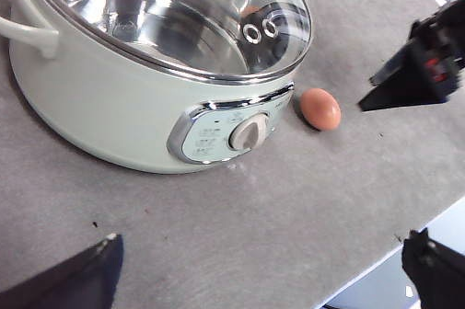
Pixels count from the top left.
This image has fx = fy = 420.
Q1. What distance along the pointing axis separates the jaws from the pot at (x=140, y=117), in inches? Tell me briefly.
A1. Estimated 7.0 in.

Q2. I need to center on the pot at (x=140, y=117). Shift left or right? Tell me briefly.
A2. Left.

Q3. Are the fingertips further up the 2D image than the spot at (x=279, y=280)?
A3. Yes.

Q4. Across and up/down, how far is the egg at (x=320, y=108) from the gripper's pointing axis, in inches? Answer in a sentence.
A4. Go 2.7 in to the right and 1.8 in down.

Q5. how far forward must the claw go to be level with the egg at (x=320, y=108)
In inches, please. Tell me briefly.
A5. Around 15.1 in to go.

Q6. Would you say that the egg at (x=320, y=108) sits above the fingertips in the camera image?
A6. Yes.

